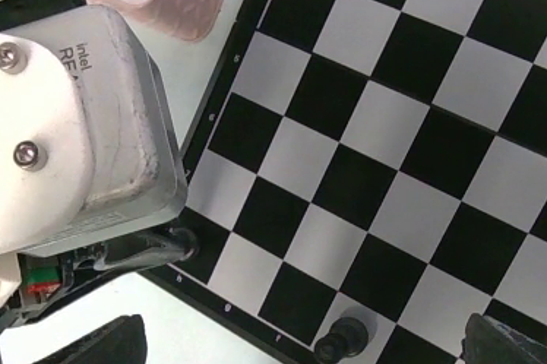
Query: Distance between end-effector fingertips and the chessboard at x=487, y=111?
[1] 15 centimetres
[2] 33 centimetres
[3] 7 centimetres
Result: [1]
